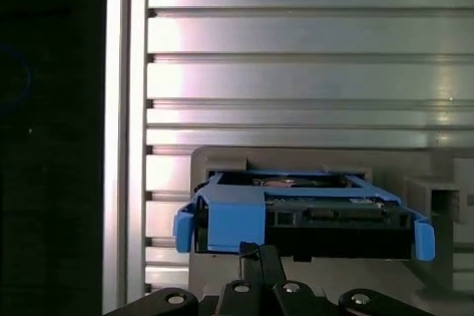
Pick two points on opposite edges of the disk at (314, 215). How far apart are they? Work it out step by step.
True size ~ 11.5 cm
Edge pixels: (177, 213), (427, 218)
Size in pixels = sqrt((427 - 177)**2 + (218 - 213)**2) = 250 px
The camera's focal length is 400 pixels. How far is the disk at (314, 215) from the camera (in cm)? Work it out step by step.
Distance = focal length * true size / size in pixels = 400 * 11.5 / 250 = 18.4 cm
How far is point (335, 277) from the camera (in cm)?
28.2
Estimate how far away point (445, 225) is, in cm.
32.5
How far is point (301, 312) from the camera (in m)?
0.095
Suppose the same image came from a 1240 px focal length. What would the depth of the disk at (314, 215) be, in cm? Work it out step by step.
Distance = focal length * true size / size in pixels = 1240 * 11.5 / 250 = 57.0 cm
